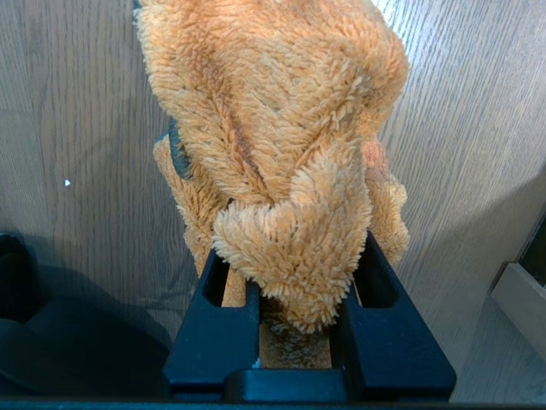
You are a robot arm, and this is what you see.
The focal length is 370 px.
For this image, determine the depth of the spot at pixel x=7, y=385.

0.282 meters

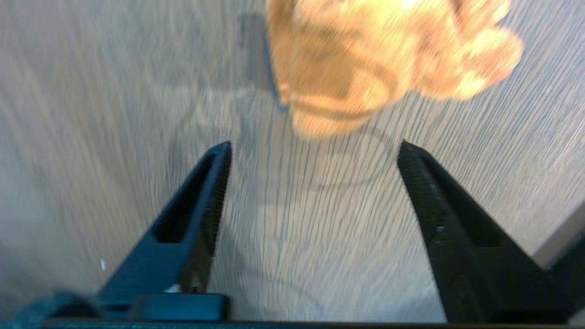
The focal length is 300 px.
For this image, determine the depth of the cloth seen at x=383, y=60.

0.205 meters

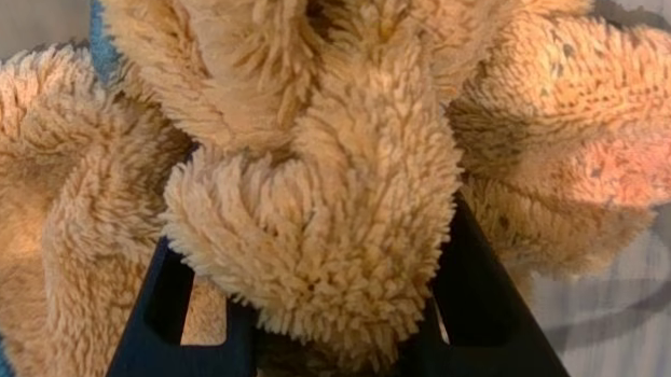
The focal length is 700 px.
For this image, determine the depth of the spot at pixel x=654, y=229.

0.158 meters

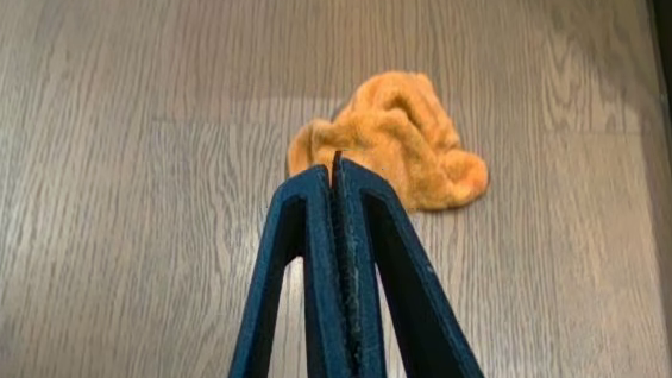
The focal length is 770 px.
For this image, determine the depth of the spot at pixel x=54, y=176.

0.715 meters

